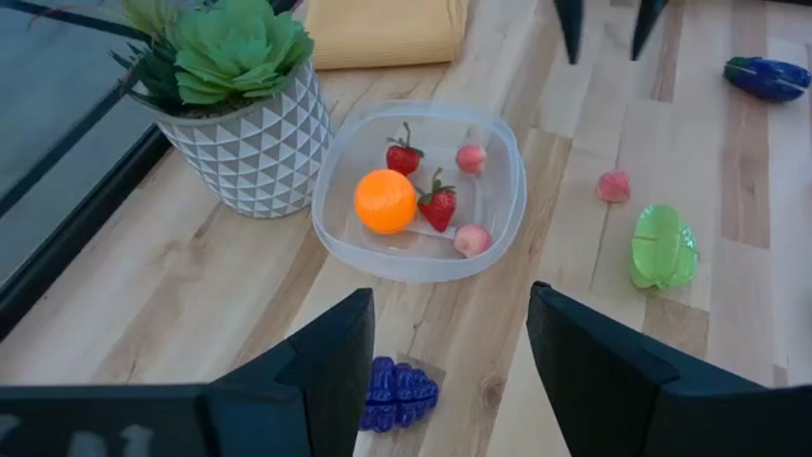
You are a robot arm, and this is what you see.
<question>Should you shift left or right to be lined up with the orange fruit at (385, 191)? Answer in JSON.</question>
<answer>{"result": "left"}</answer>
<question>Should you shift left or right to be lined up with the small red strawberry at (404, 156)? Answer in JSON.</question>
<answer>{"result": "left"}</answer>
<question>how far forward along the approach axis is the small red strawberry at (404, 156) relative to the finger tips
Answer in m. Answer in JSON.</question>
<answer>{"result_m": 0.281}</answer>
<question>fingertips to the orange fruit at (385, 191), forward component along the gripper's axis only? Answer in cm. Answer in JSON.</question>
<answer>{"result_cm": 23.1}</answer>
